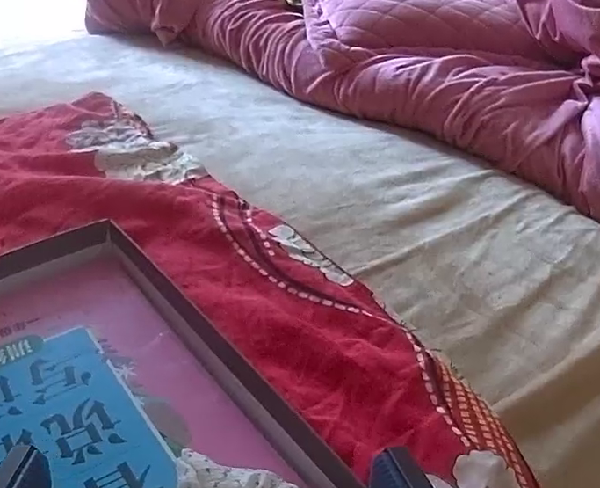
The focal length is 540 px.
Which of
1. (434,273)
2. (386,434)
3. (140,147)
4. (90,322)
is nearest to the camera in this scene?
(386,434)

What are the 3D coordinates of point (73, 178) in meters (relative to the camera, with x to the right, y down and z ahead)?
(-0.209, -0.066, 0.475)

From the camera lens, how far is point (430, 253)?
17.71 inches

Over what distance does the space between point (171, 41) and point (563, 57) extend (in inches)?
27.41

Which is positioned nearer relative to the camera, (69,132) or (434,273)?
(434,273)

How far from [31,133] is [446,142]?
513 mm

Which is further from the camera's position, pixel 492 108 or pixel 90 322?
pixel 492 108

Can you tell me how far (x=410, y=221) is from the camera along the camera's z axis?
48.9 centimetres

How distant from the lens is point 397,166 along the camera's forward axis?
58.7 cm

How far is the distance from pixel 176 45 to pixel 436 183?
2.181 feet

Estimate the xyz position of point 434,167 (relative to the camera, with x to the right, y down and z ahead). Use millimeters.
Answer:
(151, -87, 594)

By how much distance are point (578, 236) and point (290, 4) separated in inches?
26.38

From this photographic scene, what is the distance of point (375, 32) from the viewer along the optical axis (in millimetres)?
736

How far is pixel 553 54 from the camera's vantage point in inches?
28.19

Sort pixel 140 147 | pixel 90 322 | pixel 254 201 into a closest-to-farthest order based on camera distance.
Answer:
pixel 90 322 → pixel 254 201 → pixel 140 147

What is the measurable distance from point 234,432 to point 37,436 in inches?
4.42

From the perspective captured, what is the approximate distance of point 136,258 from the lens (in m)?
0.377

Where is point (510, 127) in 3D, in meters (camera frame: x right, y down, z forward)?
(0.249, -0.139, 0.596)

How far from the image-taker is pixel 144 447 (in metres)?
0.268

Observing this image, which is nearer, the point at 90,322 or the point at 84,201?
the point at 90,322

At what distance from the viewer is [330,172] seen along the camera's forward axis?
56.1cm

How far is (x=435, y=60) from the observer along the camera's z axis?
669 millimetres

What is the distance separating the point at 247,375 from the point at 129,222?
0.212 m
